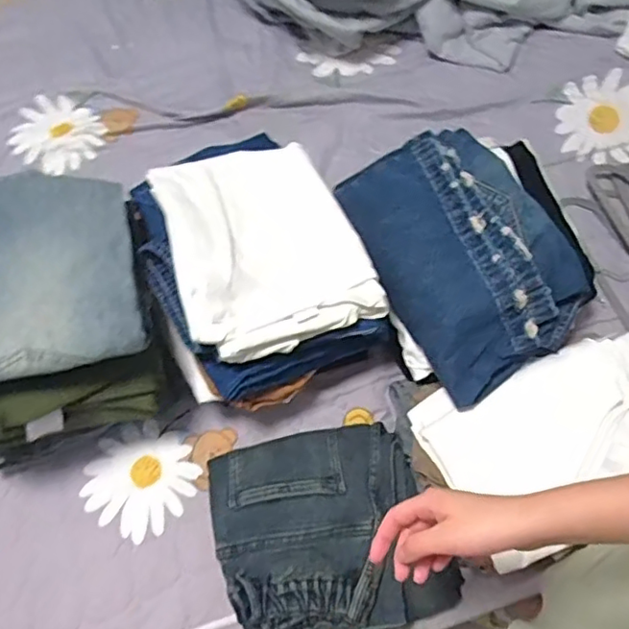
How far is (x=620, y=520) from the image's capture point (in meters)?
0.397

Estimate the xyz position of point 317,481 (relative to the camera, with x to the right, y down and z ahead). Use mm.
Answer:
(4, 214, 757)

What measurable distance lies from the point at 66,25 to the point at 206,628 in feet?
3.344

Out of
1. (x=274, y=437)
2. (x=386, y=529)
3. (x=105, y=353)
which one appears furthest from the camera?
(x=274, y=437)

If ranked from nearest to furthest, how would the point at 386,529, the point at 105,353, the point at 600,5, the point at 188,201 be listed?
the point at 386,529
the point at 105,353
the point at 188,201
the point at 600,5

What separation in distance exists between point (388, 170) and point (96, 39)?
1.996 feet

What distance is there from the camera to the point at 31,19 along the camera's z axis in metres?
1.084

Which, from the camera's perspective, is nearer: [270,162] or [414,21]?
[270,162]

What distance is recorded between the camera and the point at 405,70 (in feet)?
3.321

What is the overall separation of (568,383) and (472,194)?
0.273 meters

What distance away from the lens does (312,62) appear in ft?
3.425

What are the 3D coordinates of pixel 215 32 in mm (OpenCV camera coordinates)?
(-176, -502, 1056)

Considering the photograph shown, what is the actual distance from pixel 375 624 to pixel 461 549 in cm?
33.5

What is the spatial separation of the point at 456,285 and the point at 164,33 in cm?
71.7

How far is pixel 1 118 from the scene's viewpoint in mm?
1013

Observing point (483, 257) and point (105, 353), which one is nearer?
point (105, 353)

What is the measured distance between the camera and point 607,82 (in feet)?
3.252

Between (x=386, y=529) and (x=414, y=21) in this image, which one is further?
(x=414, y=21)

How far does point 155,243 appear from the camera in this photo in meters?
0.697

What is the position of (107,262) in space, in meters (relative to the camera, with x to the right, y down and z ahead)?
(-0.228, -0.057, 0.653)

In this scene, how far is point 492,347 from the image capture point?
735 millimetres

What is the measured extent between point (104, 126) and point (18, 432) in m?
0.557

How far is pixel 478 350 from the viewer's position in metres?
0.725
